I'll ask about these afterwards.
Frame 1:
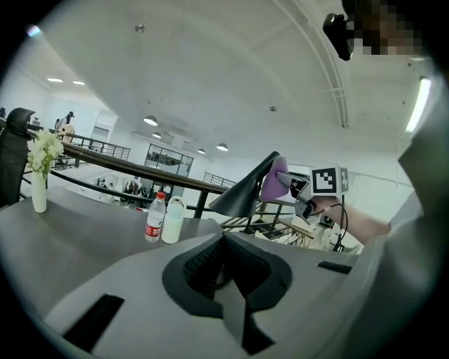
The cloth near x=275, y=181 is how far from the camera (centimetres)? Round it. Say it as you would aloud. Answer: Thirty-three centimetres.
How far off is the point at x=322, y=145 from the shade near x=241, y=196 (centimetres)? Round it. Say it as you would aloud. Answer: Three hundred thirty-eight centimetres.
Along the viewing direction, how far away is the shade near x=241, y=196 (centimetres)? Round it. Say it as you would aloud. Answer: Thirty centimetres.
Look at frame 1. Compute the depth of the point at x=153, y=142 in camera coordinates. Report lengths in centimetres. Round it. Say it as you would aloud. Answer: Five hundred fifty-nine centimetres.
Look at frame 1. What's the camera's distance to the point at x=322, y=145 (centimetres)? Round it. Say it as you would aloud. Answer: Two hundred twenty-three centimetres.
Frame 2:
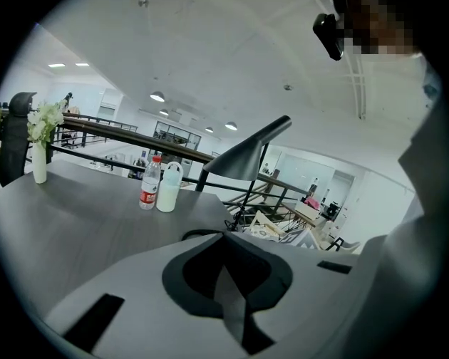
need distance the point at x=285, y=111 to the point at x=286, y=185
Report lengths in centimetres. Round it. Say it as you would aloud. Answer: Three hundred nine centimetres.
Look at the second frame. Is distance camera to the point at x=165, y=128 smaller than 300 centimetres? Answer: No.
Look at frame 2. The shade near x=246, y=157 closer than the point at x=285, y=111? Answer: Yes.
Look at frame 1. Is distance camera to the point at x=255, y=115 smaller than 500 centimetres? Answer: Yes.
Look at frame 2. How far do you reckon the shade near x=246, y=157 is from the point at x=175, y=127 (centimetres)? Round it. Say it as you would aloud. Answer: Seven hundred six centimetres.
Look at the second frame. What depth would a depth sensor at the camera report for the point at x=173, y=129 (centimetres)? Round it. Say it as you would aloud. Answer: Five hundred eighty centimetres.
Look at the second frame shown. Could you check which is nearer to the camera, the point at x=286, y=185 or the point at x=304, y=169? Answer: The point at x=286, y=185.
